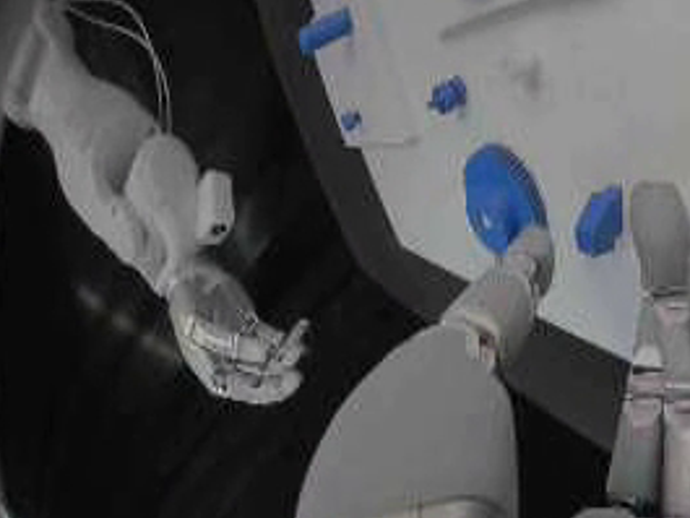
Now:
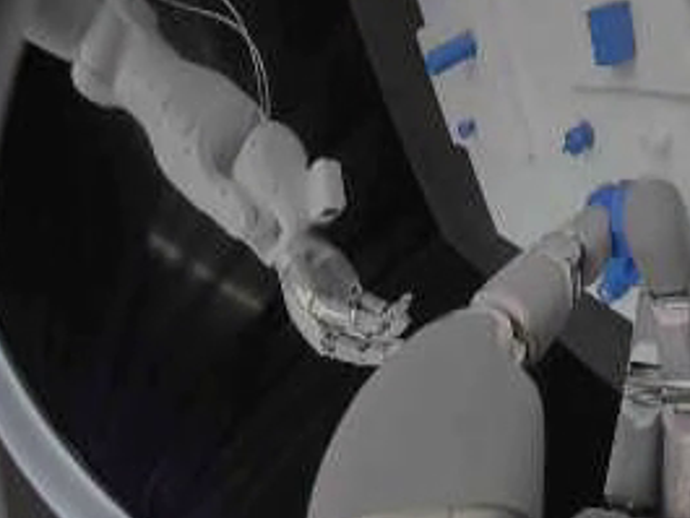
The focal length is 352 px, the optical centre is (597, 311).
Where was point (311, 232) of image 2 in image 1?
[202, 256]
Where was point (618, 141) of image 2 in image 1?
[488, 85]
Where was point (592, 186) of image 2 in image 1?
[470, 151]
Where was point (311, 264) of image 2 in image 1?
[201, 290]
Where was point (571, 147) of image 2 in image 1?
[443, 106]
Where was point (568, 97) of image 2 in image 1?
[436, 49]
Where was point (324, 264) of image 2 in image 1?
[215, 290]
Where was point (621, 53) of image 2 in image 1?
out of view
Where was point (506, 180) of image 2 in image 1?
[398, 176]
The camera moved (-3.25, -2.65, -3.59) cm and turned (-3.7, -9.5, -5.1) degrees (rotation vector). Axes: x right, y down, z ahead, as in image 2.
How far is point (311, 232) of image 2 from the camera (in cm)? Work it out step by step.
In image 1: (202, 256)
Lens distortion: too large to triangulate
Depth by eye ~ 30.5 cm
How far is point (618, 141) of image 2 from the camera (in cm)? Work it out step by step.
In image 1: (488, 85)
Lens distortion: too large to triangulate
Depth by eye ~ 19.8 cm
